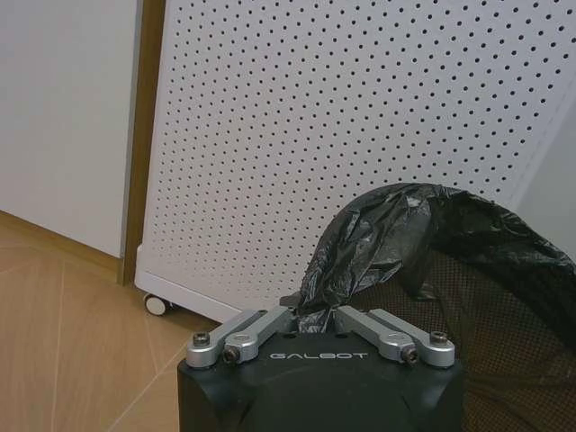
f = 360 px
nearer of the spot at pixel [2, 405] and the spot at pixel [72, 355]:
The spot at pixel [2, 405].
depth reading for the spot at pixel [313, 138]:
494 millimeters.
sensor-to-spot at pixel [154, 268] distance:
661 millimeters.
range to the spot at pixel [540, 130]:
416 millimeters.
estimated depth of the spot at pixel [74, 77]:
606 millimeters.
